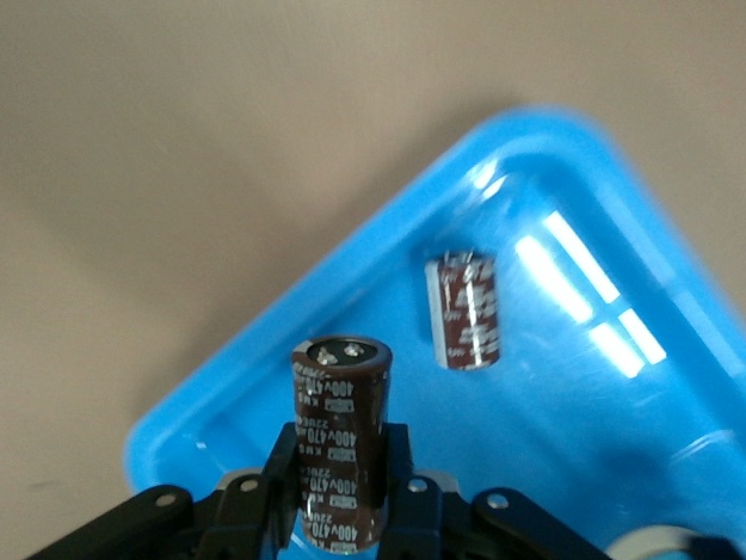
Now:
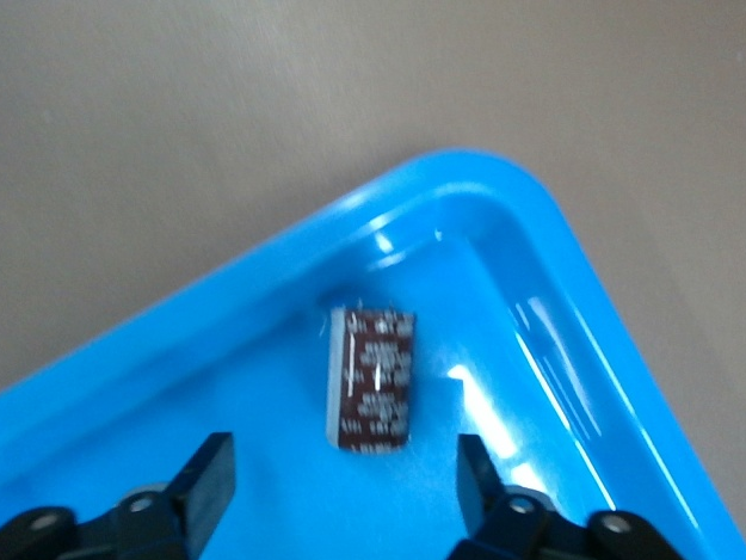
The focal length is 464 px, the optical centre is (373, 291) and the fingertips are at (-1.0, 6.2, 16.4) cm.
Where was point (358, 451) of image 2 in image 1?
[464, 369]
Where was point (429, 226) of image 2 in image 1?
[497, 175]
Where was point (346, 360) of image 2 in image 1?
[444, 305]
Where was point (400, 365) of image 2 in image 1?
[487, 302]
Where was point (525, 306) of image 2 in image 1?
[587, 222]
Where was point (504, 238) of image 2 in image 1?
[563, 174]
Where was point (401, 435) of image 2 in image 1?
[495, 351]
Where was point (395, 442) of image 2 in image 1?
[491, 359]
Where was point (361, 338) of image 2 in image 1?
[453, 287]
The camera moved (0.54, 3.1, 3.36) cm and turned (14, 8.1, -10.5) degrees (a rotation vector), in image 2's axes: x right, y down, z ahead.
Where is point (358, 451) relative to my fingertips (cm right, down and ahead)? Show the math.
In image 1: (464, 369)
Lens distortion: small
Without the rotation = (464, 369) rotated by (-14, -8.1, 10.5) degrees = (374, 501)
Shift in y = 501 - 451 = 50 px
Pixels from centre = 501 - 291 = 210 px
Depth = (focal length * move down - pixels from centre * move ahead) / shift = (464 * 3.1 - 210 * 3.36) / 50 = (1438.4 - 705.6) / 50 = 732.8 / 50 = 14.7 cm
Right of the camera = (x - centre x) * depth / focal length = (358 - 373) * 14.7 / 464 = -0.5 cm
Down from the camera = (y - centre y) * depth / focal length = (451 - 291) * 14.7 / 464 = 5.1 cm
From the fingertips = (right, down, depth) - fingertips = (-0.5, 5.1, 14.7) - (-1.0, 6.2, 16.4) = (0.5, -1.1, -1.7) cm
Would closing now pinch that exact spot? maybe
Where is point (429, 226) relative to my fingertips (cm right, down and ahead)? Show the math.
In image 1: (497, 175)
Lens distortion: small
Without the rotation = (497, 175) rotated by (-14, -8.1, 10.5) degrees = (435, 309)
Shift in y = 309 - 226 = 83 px
Pixels from centre = 309 - 291 = 18 px
Depth = (focal length * move down - pixels from centre * move ahead) / shift = (464 * 3.1 - 18 * 3.36) / 83 = (1438.4 - 60.48) / 83 = 1377.92 / 83 = 16.6 cm
Right of the camera = (x - centre x) * depth / focal length = (429 - 373) * 16.6 / 464 = 2.0 cm
Down from the camera = (y - centre y) * depth / focal length = (226 - 291) * 16.6 / 464 = -2.3 cm
From the fingertips = (right, down, depth) - fingertips = (2.0, -2.3, 16.6) - (-1.0, 6.2, 16.4) = (3.0, -8.5, 0.2) cm
Would closing now pinch that exact spot? no
